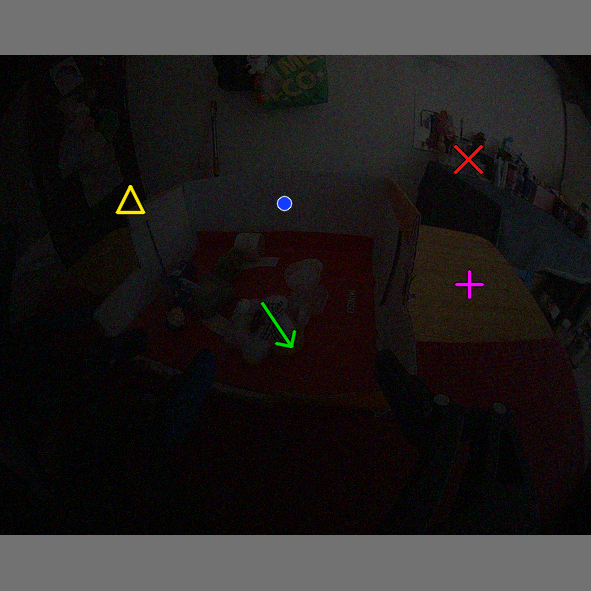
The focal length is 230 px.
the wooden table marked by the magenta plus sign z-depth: 25 centimeters
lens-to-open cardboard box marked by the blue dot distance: 27 centimeters
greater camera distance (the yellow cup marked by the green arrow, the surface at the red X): the surface at the red X
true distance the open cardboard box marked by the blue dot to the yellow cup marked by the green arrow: 18 centimeters
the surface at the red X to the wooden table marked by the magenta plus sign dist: 99 centimeters
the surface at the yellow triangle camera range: 120 centimeters
